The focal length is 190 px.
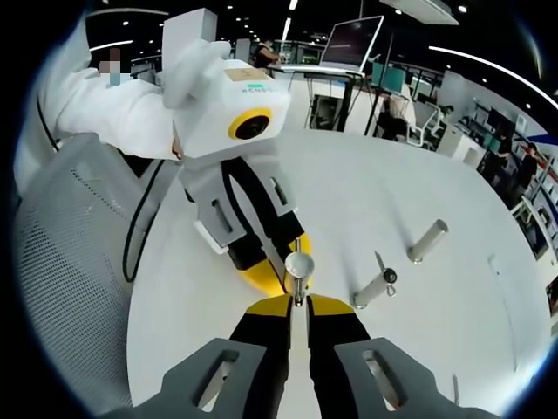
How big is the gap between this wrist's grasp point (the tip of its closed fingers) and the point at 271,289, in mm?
19

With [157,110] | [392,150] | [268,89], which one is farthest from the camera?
[392,150]

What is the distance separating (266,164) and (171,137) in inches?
3.49

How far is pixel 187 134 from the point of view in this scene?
8.9 cm

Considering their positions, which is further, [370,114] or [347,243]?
[370,114]

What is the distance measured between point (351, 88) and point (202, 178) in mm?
752

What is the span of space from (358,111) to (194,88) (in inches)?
78.74

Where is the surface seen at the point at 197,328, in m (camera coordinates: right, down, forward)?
(-0.082, 0.102, 0.128)

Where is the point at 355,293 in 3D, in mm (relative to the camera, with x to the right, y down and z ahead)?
(66, 80, 166)

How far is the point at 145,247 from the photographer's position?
6.85 inches

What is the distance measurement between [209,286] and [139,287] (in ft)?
0.284

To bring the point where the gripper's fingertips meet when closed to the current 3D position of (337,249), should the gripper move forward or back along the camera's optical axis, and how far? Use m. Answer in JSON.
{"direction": "forward", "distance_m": 0.077}

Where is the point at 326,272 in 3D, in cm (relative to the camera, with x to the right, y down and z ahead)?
(3.8, 6.0, 18.1)

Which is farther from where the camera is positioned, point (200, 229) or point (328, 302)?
point (200, 229)

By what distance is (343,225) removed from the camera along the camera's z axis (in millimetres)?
227

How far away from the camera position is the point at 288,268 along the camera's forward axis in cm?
11.4

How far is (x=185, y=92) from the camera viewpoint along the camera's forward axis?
75 mm

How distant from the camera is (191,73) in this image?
0.066 metres

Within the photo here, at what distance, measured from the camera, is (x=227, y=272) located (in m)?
0.171

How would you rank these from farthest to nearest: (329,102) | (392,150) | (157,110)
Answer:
(329,102) > (392,150) > (157,110)

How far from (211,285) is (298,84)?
1.745m

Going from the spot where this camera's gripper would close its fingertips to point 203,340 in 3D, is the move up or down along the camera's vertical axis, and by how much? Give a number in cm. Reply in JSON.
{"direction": "down", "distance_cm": 4.8}

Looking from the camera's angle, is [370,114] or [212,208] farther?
[370,114]

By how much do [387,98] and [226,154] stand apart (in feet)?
7.273

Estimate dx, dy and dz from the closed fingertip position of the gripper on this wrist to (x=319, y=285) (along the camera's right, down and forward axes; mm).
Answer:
(25, 8, 45)

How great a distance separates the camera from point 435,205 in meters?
0.283

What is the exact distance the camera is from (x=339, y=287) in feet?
0.559
